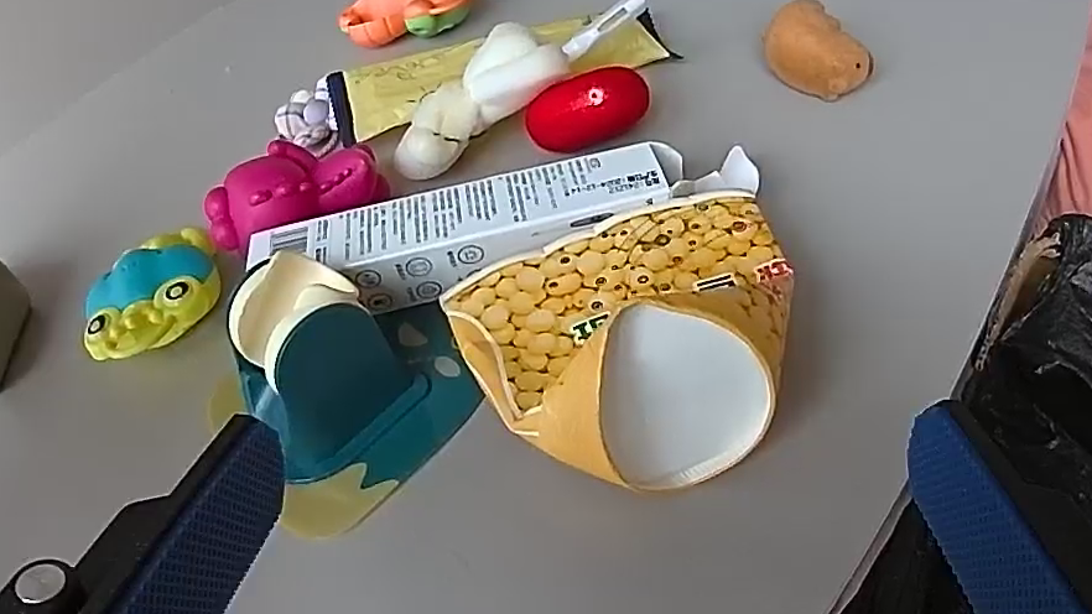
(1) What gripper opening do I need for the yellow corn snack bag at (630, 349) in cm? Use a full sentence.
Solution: In reality, the yellow corn snack bag at (630, 349) is 7.9 cm wide.
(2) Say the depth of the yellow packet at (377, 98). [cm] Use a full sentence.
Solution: The z-distance from the camera to the yellow packet at (377, 98) is 30.4 cm.
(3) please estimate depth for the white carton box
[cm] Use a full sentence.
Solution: The z-distance from the camera to the white carton box is 22.6 cm.
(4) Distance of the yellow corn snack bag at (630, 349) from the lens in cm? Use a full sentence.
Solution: Relative to the camera, the yellow corn snack bag at (630, 349) sits at a depth of 16.7 cm.
